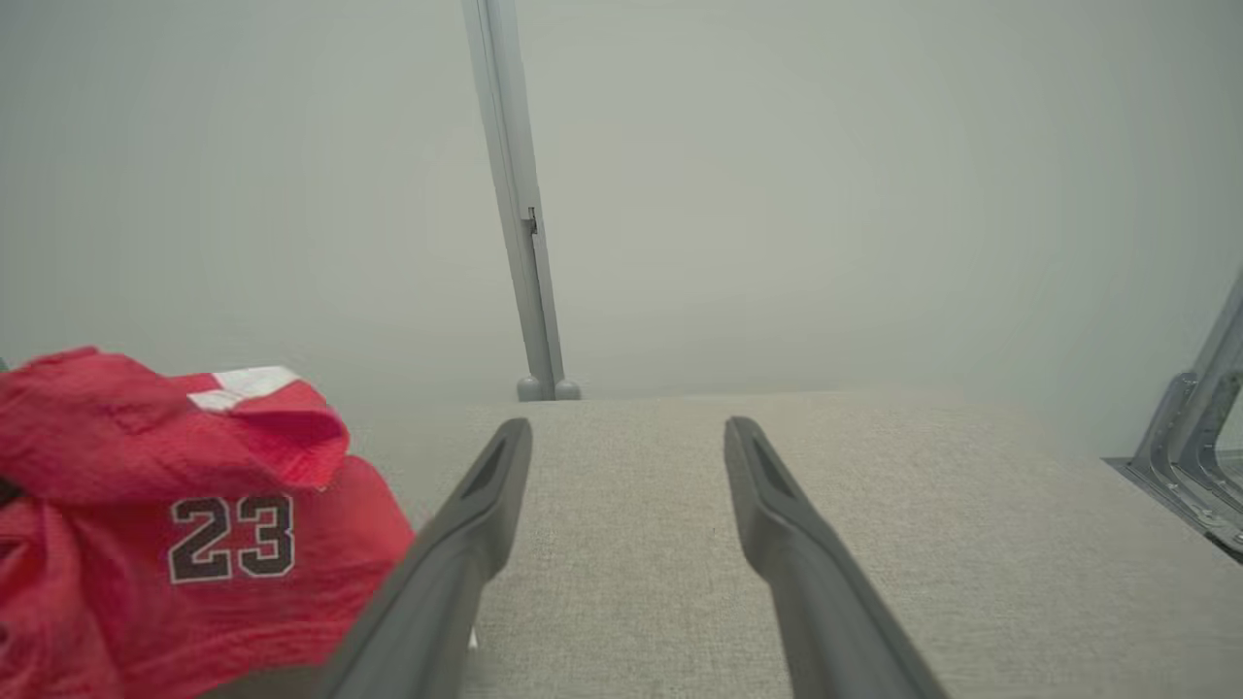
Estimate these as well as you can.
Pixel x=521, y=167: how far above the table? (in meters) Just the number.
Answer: 0.196
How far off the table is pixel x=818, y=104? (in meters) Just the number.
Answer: 0.250
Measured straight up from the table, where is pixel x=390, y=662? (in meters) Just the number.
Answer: 0.146
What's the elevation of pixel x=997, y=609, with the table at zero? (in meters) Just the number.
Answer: 0.000
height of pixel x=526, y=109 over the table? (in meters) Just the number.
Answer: 0.261
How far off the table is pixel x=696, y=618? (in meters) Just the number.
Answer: 0.000
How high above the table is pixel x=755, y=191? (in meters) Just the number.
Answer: 0.154
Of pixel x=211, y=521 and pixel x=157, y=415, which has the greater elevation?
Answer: pixel x=157, y=415
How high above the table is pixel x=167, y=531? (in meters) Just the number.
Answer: 0.107
